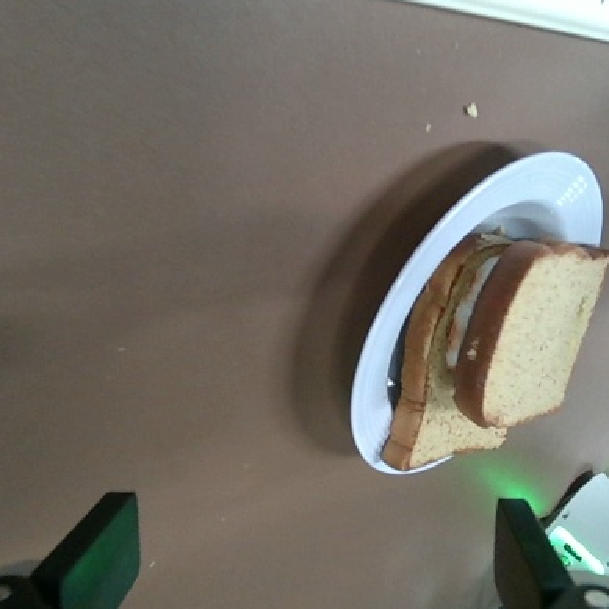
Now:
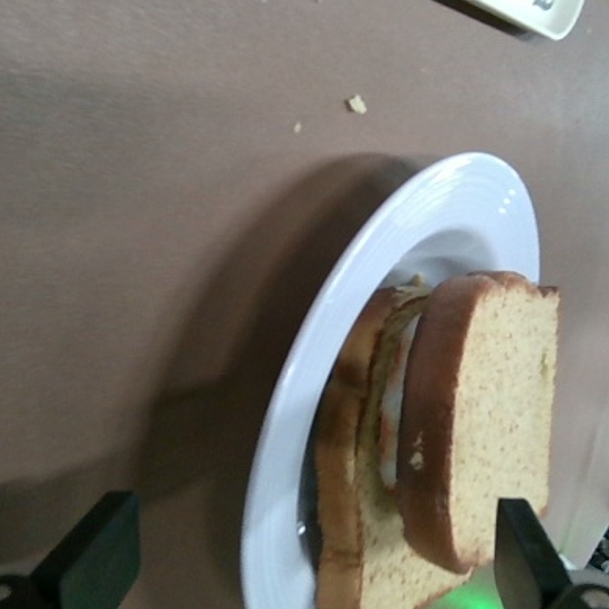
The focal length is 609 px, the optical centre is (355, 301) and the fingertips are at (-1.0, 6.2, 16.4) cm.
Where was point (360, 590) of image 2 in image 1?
[419, 426]
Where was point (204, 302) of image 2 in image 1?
[355, 230]
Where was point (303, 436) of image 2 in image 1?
[399, 324]
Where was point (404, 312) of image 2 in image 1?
[482, 254]
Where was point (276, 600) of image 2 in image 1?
[368, 420]
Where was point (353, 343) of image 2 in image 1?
[442, 269]
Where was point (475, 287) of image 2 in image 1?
[534, 252]
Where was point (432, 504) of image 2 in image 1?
[475, 382]
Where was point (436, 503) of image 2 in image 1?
[477, 381]
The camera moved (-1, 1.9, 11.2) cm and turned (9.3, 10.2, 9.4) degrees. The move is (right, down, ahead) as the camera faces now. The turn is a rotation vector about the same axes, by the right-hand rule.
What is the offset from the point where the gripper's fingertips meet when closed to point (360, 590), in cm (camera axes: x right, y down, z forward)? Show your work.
In image 1: (419, 426)
Lens distortion: small
With the camera's turn undone = (419, 426) rotated by (-9.3, -10.2, -9.4) degrees = (340, 528)
Shift in y = 528 - 590 = -62 px
Pixels from centre = 528 - 301 = 227 px
Depth = (focal length × move down - pixels from centre × move ahead) / shift = (609 × 1.9 - 227 × 11.2) / (-62) = (1157.1 - 2542.4) / (-62) = -1385.3 / (-62) = 22.3 cm
Right of the camera = (x - centre x) × depth / focal length = (360 - 355) × 22.3 / 609 = 0.2 cm
Down from the camera = (y - centre y) × depth / focal length = (590 - 301) × 22.3 / 609 = 10.6 cm
Offset = (right, down, depth) - fingertips = (0.2, 10.6, 22.3) - (-1.0, 6.2, 16.4) = (1.2, 4.4, 5.9) cm
Would the fingertips close on that exact spot? no
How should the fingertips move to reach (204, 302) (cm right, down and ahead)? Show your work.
In image 1: (355, 230)
Lens distortion: small
With the camera's turn undone = (355, 230) rotated by (-9.3, -10.2, -9.4) degrees = (242, 339)
Shift in x = 242 - 204 = 38 px
Pixels from centre = 242 - 355 = -113 px
Depth = (focal length × move right - pixels from centre × move ahead) / shift = (609 × (-1) - (-113) × 11.2) / 38 = (-609 - (-1265.6)) / 38 = 656.6 / 38 = 17.3 cm
Right of the camera = (x - centre x) × depth / focal length = (204 - 355) × 17.3 / 609 = -4.3 cm
Down from the camera = (y - centre y) × depth / focal length = (302 - 301) × 17.3 / 609 = 0.0 cm
Offset = (right, down, depth) - fingertips = (-4.3, 0.0, 17.3) - (-1.0, 6.2, 16.4) = (-3.3, -6.2, 0.9) cm
Would the fingertips close on that exact spot? no
